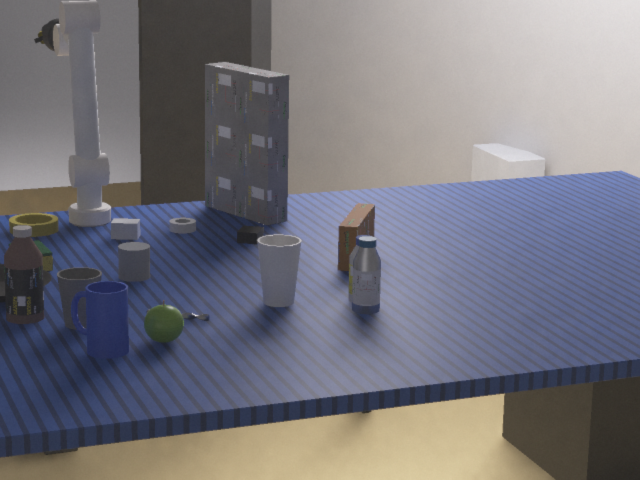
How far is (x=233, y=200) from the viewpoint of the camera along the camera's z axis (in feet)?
10.668

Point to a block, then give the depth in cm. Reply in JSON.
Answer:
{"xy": [125, 229], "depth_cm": 305.0}

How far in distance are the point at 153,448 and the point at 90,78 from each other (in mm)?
1569

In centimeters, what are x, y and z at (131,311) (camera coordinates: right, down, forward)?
(-32.3, 12.3, 261.3)

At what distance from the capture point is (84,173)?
3.115 metres

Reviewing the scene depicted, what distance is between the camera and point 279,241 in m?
2.682

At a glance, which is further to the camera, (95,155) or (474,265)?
(95,155)

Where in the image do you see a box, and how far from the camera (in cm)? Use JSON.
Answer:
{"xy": [246, 142], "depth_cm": 318.5}

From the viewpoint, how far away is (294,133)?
7.259 metres

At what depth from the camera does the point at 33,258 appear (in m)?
2.517

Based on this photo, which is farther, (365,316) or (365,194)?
(365,194)

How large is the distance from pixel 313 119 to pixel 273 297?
14.820 ft

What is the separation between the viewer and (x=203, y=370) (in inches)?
92.14

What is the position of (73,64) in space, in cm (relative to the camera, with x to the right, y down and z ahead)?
(-50.3, -35.8, 310.9)

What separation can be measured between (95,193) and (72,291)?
681 mm

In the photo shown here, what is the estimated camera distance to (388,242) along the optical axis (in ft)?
10.071

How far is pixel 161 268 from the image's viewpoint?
9.397 ft

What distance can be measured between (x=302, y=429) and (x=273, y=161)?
1.562 meters

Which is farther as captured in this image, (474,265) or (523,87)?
(523,87)
